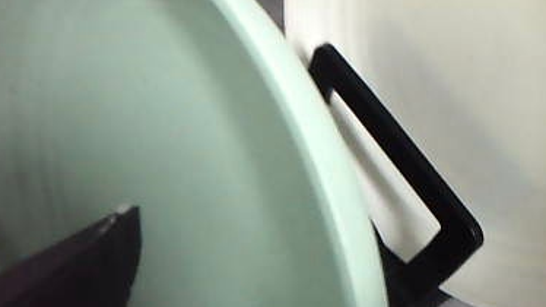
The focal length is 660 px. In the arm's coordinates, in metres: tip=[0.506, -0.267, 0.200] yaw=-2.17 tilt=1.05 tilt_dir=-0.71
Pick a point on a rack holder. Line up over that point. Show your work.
Rack holder: pixel (402, 164)
Where the gripper would land: (365, 228)
Error right in the image ≈ 0.036 m
Error up in the image ≈ 0.087 m
Image right, in the arm's axes = (cos(yaw), sin(yaw)) = (cos(-2.17), sin(-2.17)) = (-0.564, -0.826)
Image up, in the arm's axes = (-sin(yaw), cos(yaw)) = (0.826, -0.564)
Move = error right * image right + error up * image up = 0.036 * (-0.564, -0.826) + 0.087 * (0.826, -0.564) = (0.052, -0.079) m
New position = tip + move = (0.506, -0.267) + (0.052, -0.079) = (0.558, -0.346) m
Length of the move = sqrt(0.052^2 + (-0.079)^2) = 0.095 m
Lined up before the move (within 0.02 m)? 0.095 >= 0.02, so no
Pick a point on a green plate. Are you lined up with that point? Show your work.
Green plate: pixel (137, 164)
Where the gripper would land: (365, 228)
Error right in the image ≈ -0.061 m
Error up in the image ≈ 0.054 m
Image right, in the arm's axes = (cos(yaw), sin(yaw)) = (cos(-2.17), sin(-2.17)) = (-0.564, -0.826)
Image up, in the arm's axes = (-sin(yaw), cos(yaw)) = (0.826, -0.564)
Move = error right * image right + error up * image up = -0.061 * (-0.564, -0.826) + 0.054 * (0.826, -0.564) = (0.079, 0.020) m
New position = tip + move = (0.506, -0.267) + (0.079, 0.020) = (0.585, -0.247) m
Length of the move = sqrt(0.079^2 + 0.020^2) = 0.081 m
Lined up (within 0.02 m)? 0.081 >= 0.02, so no
